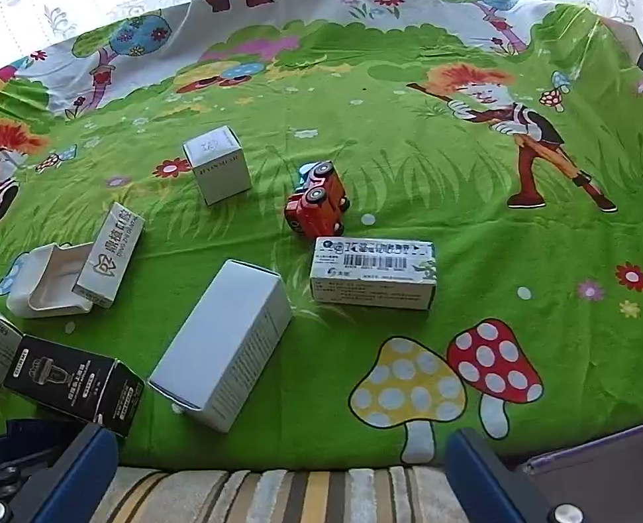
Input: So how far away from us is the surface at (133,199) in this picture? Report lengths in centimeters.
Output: ~33cm
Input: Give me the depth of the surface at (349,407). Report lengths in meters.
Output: ~0.21m
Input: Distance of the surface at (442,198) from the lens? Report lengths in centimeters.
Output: ~30cm
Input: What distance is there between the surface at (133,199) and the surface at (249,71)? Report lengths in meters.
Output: ~0.25m
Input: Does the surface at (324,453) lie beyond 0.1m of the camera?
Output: yes
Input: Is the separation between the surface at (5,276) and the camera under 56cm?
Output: yes
